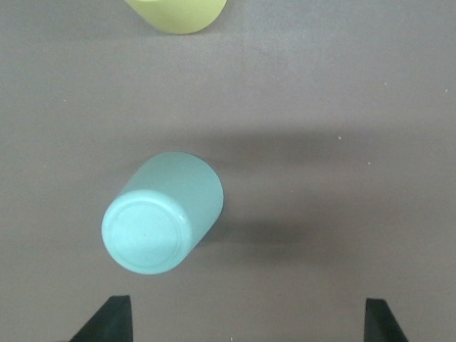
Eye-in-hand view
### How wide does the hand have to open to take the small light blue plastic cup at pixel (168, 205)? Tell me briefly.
For the small light blue plastic cup at pixel (168, 205), the width is 5.9 centimetres.

